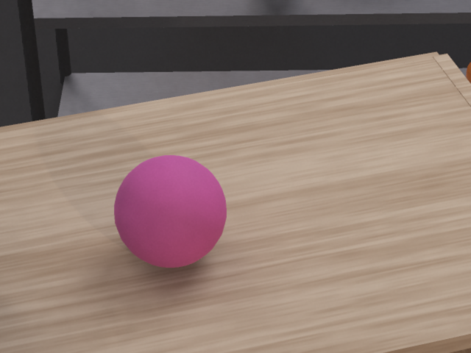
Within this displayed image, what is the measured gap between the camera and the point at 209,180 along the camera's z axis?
1.631 ft

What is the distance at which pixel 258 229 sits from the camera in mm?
529

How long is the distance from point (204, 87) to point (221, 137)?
1.78 metres

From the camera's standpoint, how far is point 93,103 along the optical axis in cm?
231.7

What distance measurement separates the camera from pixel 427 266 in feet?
1.68

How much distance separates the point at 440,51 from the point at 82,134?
1933 millimetres

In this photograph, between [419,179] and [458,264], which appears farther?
[419,179]

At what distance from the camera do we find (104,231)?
0.53 m

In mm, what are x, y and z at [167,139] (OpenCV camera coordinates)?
(-27, -15, 577)

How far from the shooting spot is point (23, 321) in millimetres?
491

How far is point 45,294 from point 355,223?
4.60 inches

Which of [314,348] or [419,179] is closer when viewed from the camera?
[314,348]

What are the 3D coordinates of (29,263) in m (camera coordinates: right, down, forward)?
(-0.074, 0.031, 0.516)

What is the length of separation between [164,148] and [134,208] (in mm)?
85

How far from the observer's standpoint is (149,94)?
2.33 metres

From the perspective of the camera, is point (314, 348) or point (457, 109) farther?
point (457, 109)

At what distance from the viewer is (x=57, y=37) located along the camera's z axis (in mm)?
2340

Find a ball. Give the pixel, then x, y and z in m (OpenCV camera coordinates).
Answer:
(170, 211), at (-0.022, 0.012, 0.487)
